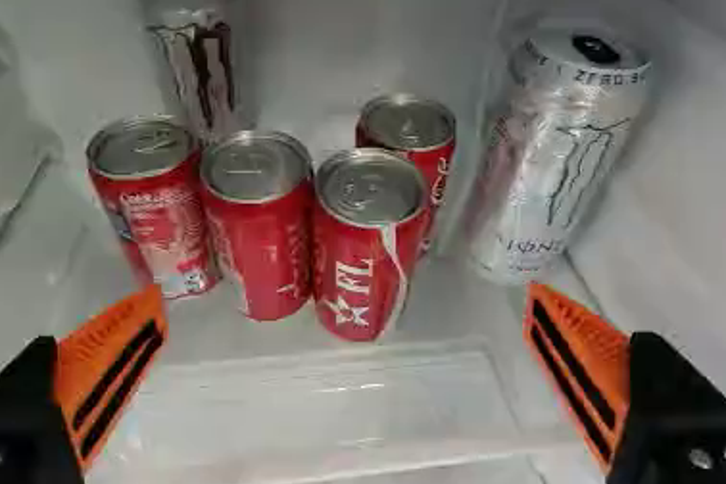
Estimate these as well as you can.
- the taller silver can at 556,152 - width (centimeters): 6.4
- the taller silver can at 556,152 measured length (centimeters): 15.2
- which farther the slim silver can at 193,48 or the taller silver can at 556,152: slim silver can
